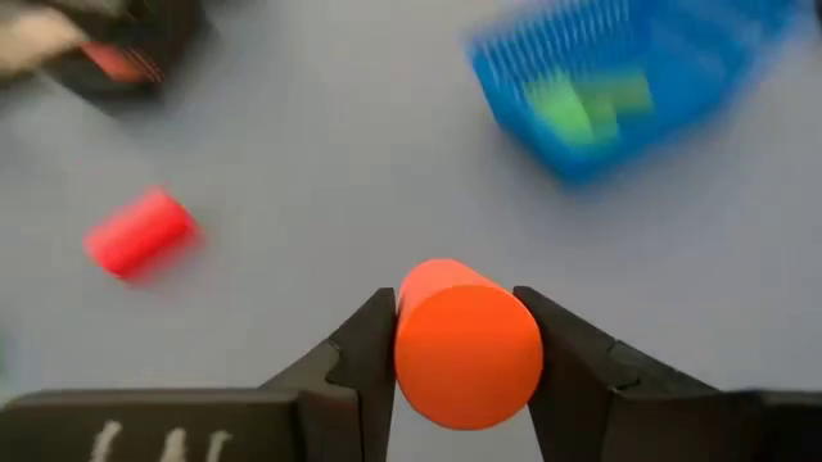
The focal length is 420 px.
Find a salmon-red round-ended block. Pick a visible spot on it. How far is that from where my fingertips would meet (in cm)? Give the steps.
Where the fingertips would meet: pixel (453, 303), depth ≈ 10.9 cm
Salmon-red round-ended block: pixel (469, 342), depth ≈ 7.6 cm
Forward = object depth − fingertip depth = 7.6 − 10.9 = -3.3 cm
Right of the fingertips ≈ 0.0 cm
Down from the fingertips ≈ 0.1 cm
Distance = √(forward² + right² + down²) = √((-3.3)² + 0.0² + 0.1²) = 3.3 cm
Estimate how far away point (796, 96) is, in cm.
24.9
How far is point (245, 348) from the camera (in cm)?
24.3
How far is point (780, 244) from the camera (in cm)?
20.6
